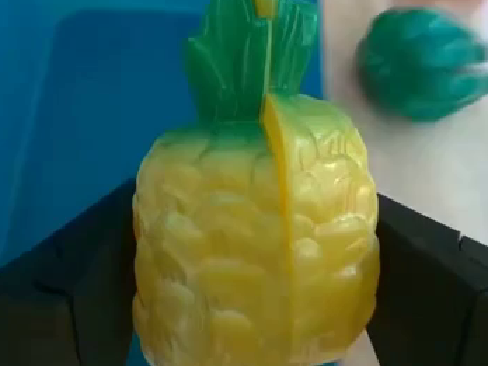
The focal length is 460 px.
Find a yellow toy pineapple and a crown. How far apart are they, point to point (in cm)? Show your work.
Yellow toy pineapple: at (251, 219), depth ≈ 7.1 cm
Crown: at (244, 46), depth ≈ 8.0 cm
Offset in the image plane ≈ 2.8 cm
Depth offset = 8.0 - 7.1 = 0.9 cm
Distance = √(offset in the image plane² + depth offset²) = √(2.8² + 0.9²) = 2.9 cm
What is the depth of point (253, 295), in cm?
7.1
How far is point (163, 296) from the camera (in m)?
0.074
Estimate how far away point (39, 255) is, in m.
0.069
